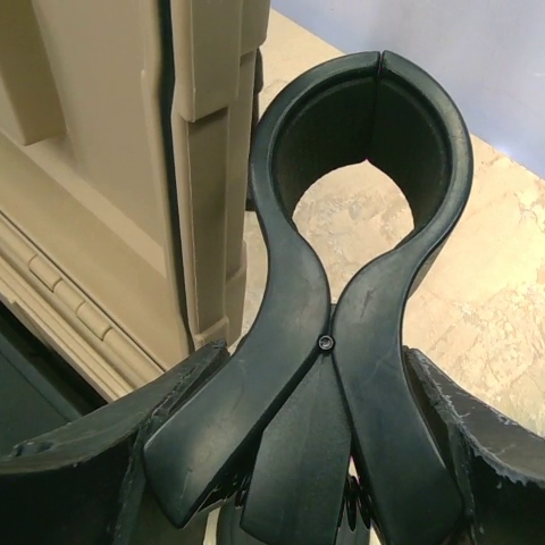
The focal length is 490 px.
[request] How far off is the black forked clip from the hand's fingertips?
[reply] Around 5.6 cm, I'd say.
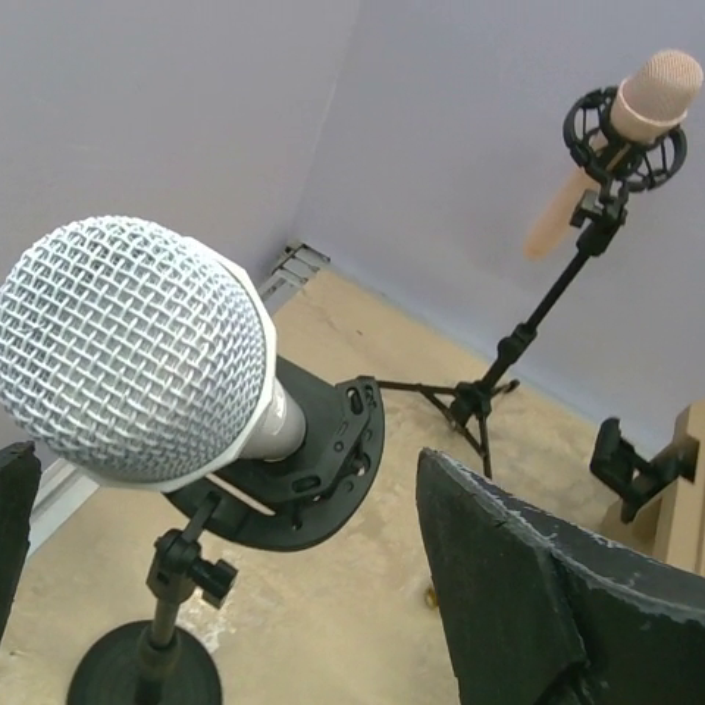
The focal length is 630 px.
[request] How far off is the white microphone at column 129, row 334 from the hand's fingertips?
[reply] Around 5.2 cm, I'd say.
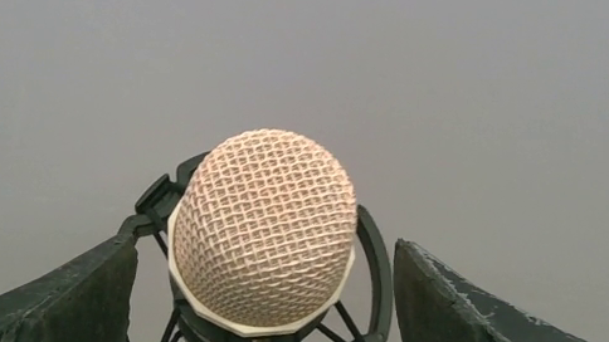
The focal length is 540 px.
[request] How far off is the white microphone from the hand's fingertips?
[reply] Around 3.4 cm, I'd say.
